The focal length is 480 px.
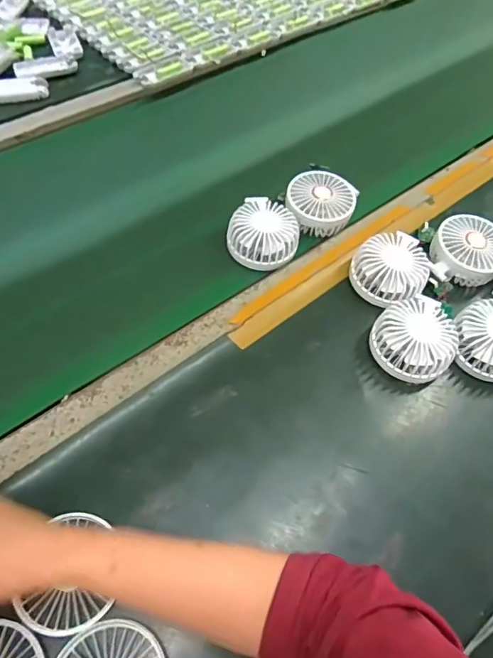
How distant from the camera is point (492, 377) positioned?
51.4cm

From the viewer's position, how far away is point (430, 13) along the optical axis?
97.8 centimetres

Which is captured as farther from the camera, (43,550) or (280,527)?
(280,527)

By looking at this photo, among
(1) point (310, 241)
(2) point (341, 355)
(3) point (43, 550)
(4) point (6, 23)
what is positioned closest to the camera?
(3) point (43, 550)

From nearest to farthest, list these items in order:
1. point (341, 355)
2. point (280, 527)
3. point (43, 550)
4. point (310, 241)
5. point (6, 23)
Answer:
1. point (43, 550)
2. point (280, 527)
3. point (341, 355)
4. point (310, 241)
5. point (6, 23)

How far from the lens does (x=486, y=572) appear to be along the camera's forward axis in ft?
1.416

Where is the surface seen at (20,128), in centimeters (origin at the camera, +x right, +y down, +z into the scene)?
(-33.1, -29.4, 70.0)

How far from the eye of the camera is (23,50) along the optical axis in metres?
0.780

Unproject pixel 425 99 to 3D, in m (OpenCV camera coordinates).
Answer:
(0.294, -0.378, 0.786)

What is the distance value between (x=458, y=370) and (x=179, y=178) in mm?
445

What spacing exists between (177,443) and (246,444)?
6.8cm

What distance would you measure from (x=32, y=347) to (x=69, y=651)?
305 mm

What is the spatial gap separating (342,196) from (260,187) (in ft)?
0.420

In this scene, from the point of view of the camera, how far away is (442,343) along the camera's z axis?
1.652 ft

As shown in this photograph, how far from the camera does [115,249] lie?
605mm

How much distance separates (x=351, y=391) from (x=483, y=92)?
63.9 cm

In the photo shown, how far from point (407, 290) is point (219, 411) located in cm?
25.0

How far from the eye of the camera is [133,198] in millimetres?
647

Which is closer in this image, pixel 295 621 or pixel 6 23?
pixel 295 621

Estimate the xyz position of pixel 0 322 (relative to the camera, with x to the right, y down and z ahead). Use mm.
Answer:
(-280, -8, 543)

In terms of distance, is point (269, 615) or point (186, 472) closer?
point (269, 615)

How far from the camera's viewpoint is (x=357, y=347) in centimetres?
53.5

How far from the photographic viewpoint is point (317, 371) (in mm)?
520
